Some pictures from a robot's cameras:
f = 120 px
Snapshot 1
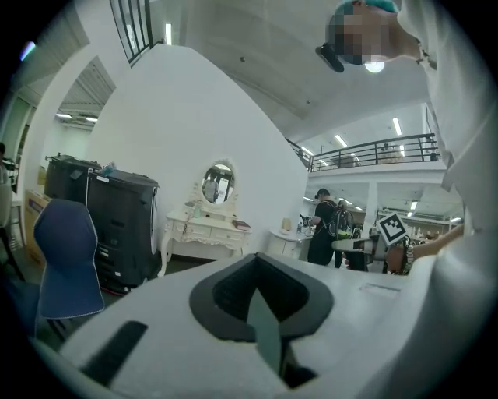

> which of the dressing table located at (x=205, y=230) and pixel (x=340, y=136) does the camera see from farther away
That's pixel (x=340, y=136).
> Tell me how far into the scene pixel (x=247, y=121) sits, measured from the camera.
The depth is 1.71 m.
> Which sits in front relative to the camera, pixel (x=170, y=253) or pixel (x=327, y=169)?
Looks like pixel (x=170, y=253).
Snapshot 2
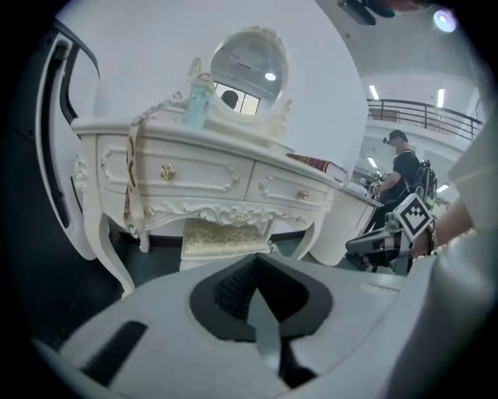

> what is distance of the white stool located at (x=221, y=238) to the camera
Estimated at 0.44 m.
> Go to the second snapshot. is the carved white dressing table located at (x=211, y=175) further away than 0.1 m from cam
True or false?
true
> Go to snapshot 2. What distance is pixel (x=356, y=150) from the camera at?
That's 1.20 m.
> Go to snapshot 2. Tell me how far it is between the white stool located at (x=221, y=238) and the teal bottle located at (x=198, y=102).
It comes to 0.48 m.
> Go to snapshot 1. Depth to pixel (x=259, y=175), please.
Estimated at 1.86 m.
